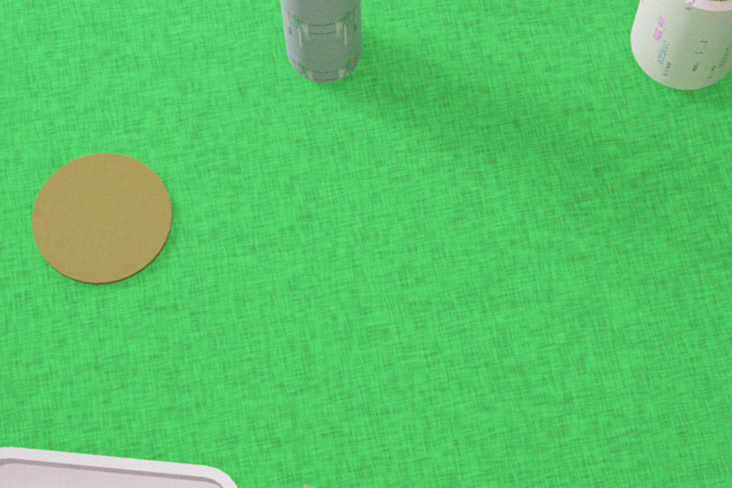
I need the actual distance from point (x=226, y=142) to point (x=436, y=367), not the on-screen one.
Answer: 21.6 cm.
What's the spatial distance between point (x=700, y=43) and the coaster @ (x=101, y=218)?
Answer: 41.5 cm.
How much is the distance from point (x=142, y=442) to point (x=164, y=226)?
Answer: 14.8 cm.
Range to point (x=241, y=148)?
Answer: 112.6 cm.
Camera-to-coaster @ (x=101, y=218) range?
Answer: 110.5 cm.
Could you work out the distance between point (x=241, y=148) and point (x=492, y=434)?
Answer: 26.3 cm.
